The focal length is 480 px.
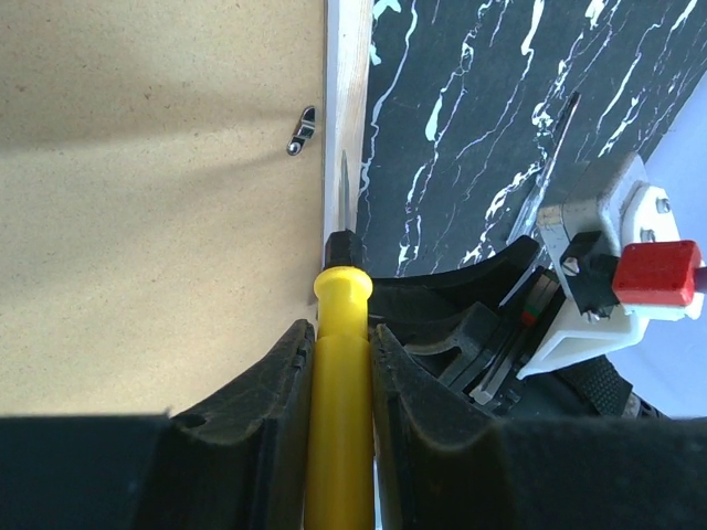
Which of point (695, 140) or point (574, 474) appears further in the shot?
point (695, 140)

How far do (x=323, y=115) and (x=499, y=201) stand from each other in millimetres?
209

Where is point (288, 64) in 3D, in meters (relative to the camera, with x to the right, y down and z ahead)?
(-0.024, -0.076, 0.180)

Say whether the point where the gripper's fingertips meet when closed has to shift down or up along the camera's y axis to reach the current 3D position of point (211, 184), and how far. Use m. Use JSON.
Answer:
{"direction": "up", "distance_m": 0.052}

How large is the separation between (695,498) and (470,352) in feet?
0.51

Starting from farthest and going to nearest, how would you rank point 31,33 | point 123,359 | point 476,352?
1. point 123,359
2. point 476,352
3. point 31,33

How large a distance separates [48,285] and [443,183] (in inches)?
8.94

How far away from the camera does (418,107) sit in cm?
25.2

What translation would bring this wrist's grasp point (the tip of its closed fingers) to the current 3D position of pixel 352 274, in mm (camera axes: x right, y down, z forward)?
(4, -16, -4)

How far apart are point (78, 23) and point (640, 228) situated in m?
0.18

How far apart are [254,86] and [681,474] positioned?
0.18 metres

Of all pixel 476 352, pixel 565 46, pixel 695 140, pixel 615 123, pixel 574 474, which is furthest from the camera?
pixel 695 140

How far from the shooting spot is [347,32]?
0.616 ft

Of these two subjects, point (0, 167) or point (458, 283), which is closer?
point (0, 167)

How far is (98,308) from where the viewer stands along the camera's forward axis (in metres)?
0.20

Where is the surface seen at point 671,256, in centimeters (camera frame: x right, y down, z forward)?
(8.8, -0.2, 13.2)

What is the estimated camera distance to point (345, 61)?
19.5cm

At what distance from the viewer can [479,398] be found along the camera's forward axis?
0.594 feet

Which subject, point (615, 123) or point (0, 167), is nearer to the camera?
point (0, 167)

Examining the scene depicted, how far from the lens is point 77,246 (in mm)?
177

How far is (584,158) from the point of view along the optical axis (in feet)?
1.35

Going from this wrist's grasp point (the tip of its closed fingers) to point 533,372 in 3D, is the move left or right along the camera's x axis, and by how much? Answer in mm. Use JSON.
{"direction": "right", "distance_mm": 72}

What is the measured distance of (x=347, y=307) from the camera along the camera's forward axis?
13.5 centimetres

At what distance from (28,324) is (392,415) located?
17.3 centimetres

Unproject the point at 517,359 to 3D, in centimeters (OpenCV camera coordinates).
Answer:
(6.4, 3.7, 18.6)

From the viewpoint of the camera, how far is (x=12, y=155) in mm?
145

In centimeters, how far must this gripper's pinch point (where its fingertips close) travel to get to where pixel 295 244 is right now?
10.6
